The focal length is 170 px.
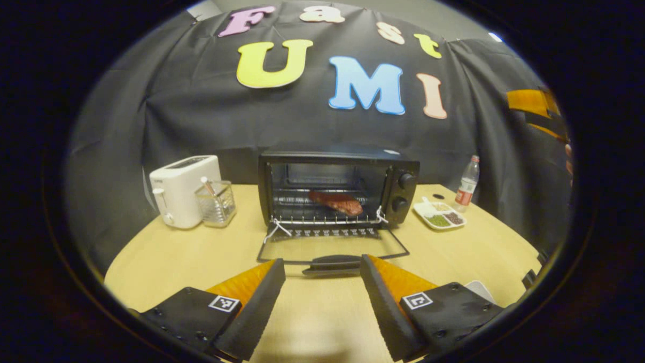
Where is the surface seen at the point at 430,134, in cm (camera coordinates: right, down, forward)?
(56.9, -28.0, 73.4)

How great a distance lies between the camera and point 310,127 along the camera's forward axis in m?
0.666

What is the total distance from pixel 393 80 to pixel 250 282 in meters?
0.924

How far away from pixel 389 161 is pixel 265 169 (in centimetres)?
26.4

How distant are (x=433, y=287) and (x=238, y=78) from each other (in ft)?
2.788

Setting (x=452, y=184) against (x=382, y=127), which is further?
(x=452, y=184)

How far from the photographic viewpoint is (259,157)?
325 millimetres

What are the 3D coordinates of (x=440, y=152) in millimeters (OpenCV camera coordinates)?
(645, -184, 765)

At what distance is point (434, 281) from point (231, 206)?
547 mm

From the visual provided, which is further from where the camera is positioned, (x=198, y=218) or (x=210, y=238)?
(x=198, y=218)

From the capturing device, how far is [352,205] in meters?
0.374

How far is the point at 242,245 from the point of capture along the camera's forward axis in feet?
1.086

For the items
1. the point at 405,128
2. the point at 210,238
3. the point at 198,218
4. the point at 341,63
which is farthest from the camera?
the point at 405,128

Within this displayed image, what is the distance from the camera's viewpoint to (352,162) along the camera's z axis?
33.9 centimetres

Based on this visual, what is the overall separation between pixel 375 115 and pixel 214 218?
0.751 meters

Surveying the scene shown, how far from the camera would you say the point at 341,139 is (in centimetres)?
70.1

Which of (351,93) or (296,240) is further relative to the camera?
(351,93)

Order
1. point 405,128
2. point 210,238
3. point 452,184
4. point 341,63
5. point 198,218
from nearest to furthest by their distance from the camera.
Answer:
point 210,238 → point 198,218 → point 341,63 → point 405,128 → point 452,184

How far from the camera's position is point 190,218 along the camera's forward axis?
35.0cm

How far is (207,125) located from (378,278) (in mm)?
786

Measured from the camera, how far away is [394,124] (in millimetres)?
703

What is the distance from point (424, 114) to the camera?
2.313ft

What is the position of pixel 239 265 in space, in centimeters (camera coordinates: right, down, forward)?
(-16.2, 18.8, 27.0)
